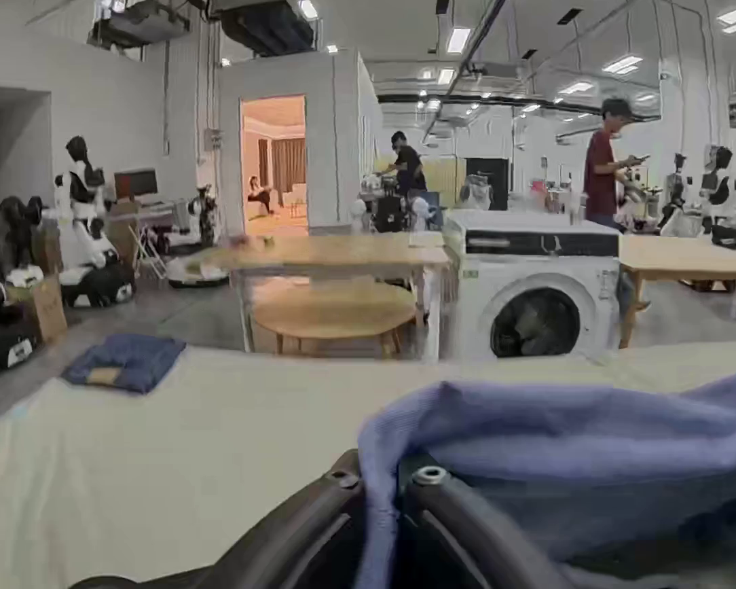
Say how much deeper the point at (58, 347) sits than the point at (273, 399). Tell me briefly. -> Looks like 1.36 meters.
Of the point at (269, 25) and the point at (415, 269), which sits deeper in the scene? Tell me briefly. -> That's the point at (269, 25).
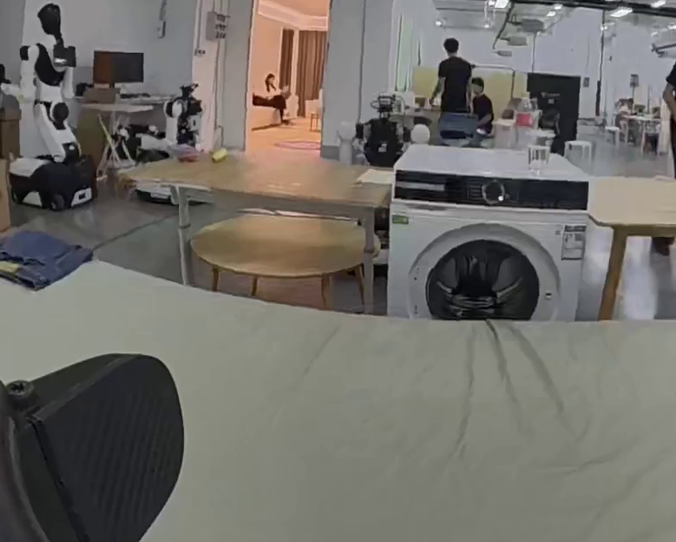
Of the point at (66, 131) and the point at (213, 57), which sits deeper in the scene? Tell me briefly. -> That's the point at (213, 57).
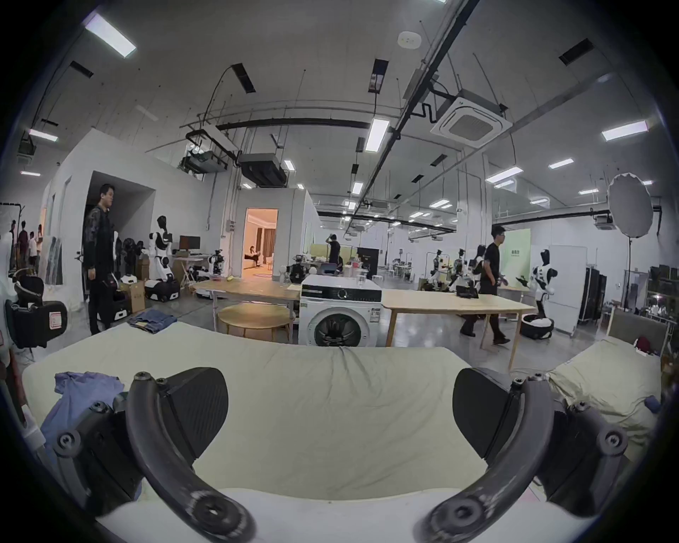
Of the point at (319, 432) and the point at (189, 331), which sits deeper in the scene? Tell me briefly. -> That's the point at (189, 331).
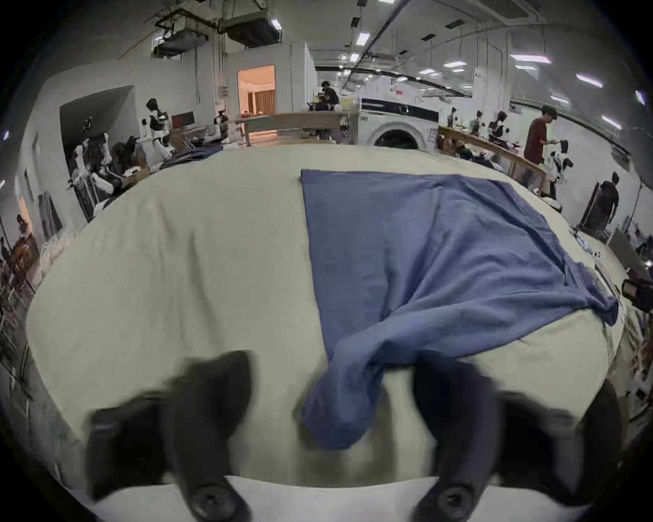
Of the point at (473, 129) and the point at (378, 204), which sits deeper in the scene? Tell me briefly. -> That's the point at (473, 129).
